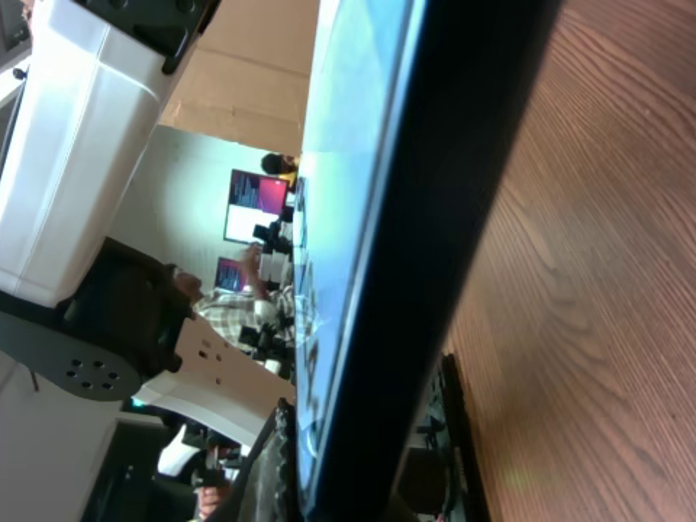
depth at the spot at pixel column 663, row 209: 32.2 cm.
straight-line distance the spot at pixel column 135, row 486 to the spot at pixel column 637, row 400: 405.5 cm.
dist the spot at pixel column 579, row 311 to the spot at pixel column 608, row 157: 12.6 cm.
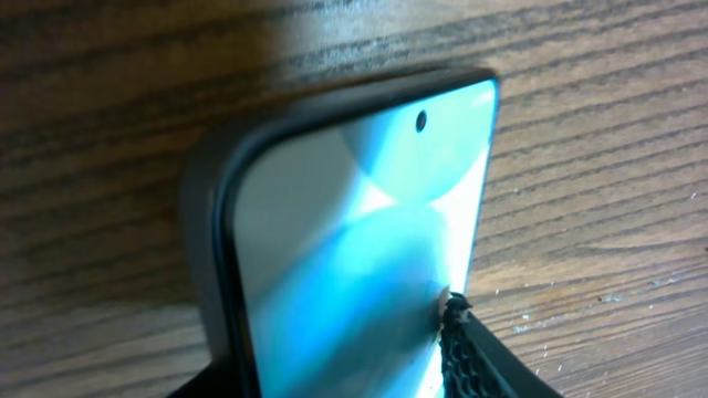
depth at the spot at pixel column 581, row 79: 9.6 cm.
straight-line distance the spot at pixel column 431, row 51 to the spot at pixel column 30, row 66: 7.7 cm.
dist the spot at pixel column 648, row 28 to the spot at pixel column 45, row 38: 13.7 cm.
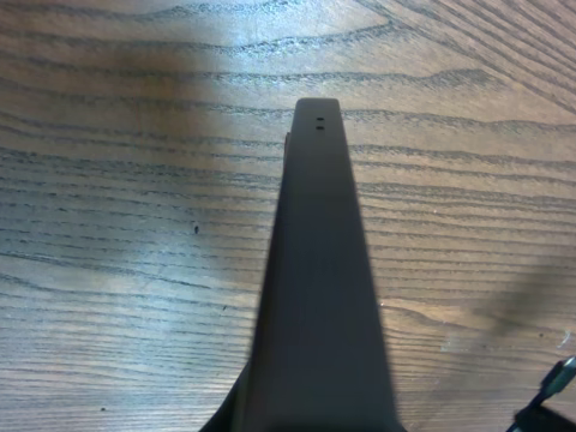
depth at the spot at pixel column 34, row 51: 11.3 cm.
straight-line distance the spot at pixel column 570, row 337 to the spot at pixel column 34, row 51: 37.9 cm.
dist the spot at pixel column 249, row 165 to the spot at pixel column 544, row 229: 18.4 cm.
